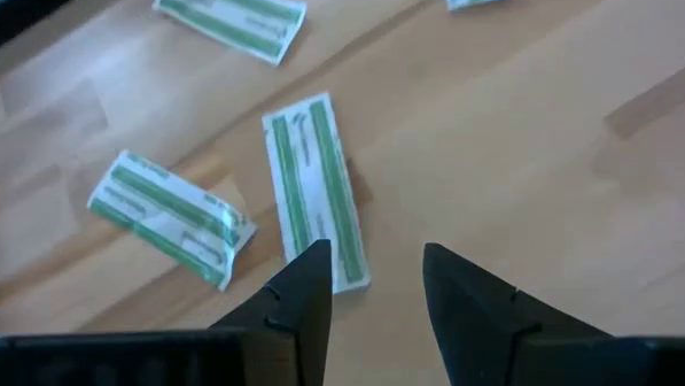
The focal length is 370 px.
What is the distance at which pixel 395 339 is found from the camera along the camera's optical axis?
5.77 inches

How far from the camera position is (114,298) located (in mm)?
176

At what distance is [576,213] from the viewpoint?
0.14 meters

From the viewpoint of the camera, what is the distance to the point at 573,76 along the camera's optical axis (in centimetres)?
15.6

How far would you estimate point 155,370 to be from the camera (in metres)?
0.04

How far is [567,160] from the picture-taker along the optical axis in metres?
0.15

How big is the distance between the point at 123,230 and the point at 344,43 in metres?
0.14

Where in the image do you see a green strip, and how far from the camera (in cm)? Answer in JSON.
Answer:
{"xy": [311, 190], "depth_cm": 16.6}

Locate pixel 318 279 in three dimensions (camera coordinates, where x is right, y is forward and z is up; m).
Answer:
(-0.005, 0.080, -0.019)

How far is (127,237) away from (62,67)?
0.12 meters

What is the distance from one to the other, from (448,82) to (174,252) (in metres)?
0.15

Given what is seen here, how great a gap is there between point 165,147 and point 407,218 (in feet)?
0.42

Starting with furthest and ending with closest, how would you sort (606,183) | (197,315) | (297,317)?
(197,315) → (606,183) → (297,317)

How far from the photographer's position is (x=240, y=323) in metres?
0.06

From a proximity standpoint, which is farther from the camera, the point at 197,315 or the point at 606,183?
the point at 197,315

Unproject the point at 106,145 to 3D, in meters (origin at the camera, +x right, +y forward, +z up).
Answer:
(-0.126, 0.198, 0.025)

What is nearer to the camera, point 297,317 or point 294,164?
point 297,317

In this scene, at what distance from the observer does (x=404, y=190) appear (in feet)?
0.52
